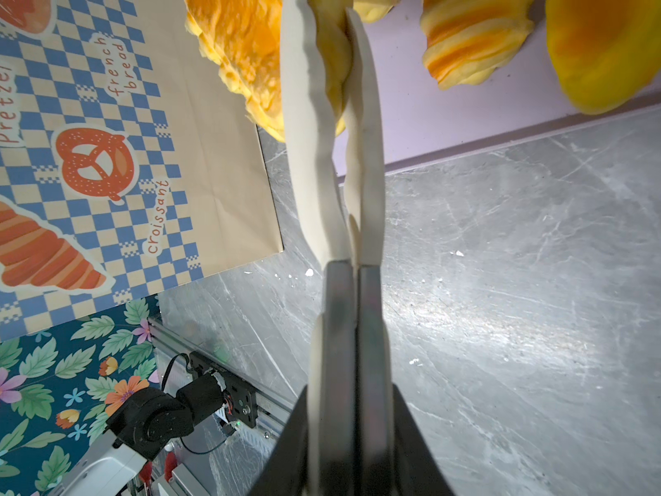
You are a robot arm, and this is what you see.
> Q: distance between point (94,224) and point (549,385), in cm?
Approximately 35.6 cm.
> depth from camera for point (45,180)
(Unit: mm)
Approximately 197 mm.
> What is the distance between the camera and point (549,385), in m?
Approximately 0.201 m.
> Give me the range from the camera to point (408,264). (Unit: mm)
Approximately 254 mm.
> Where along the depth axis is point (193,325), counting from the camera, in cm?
Approximately 57.2 cm.
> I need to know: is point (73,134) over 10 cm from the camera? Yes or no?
Yes.
